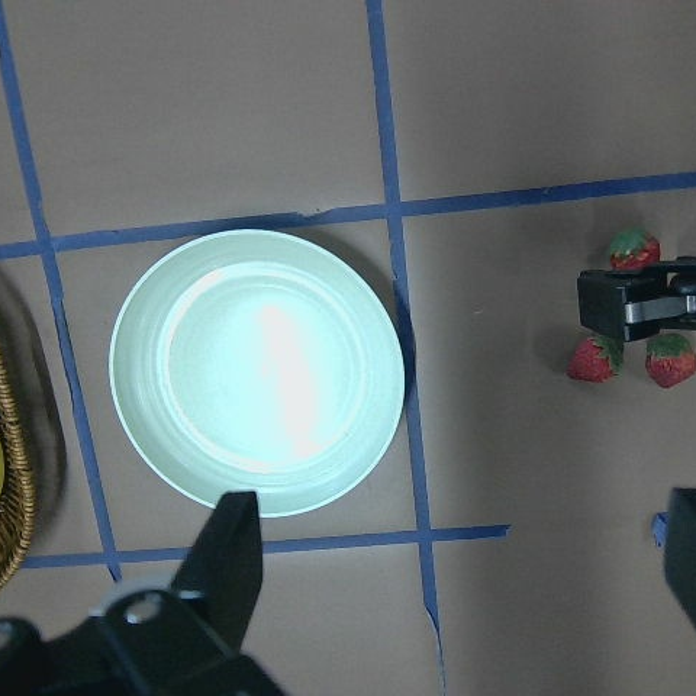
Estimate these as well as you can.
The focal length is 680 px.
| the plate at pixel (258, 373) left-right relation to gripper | Left |
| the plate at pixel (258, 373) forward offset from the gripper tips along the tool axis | 30.0 cm |
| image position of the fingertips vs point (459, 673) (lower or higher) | Higher |
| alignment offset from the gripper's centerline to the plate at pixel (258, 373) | Left by 12.4 cm, down by 4.3 cm |
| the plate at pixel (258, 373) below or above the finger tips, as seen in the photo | Above |
